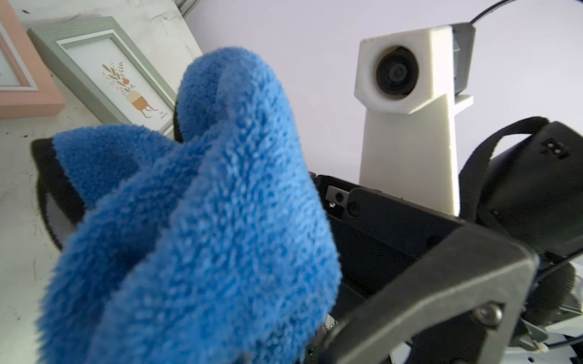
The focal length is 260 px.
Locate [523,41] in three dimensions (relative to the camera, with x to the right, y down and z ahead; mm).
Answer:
(460, -267, 568)

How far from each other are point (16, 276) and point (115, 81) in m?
0.254

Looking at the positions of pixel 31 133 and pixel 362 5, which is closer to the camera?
pixel 31 133

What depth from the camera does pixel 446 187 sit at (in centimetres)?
13.0

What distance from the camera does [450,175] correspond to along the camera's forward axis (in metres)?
0.128

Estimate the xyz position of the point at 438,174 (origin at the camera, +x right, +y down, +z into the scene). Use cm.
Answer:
(6.8, -0.4, 13.1)

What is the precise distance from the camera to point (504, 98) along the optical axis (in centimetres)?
59.9

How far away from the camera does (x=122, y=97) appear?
0.328 m

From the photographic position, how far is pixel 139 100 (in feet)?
1.162

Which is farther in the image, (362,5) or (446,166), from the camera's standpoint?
(362,5)

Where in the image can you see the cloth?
(205, 220)

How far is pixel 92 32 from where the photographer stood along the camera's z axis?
1.039 ft

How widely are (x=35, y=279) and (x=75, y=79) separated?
0.701 ft

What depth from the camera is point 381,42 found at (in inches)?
4.87

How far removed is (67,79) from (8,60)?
54mm

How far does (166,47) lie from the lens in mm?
471

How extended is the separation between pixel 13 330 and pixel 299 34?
26.15 inches

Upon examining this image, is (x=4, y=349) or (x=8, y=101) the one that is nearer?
(x=4, y=349)
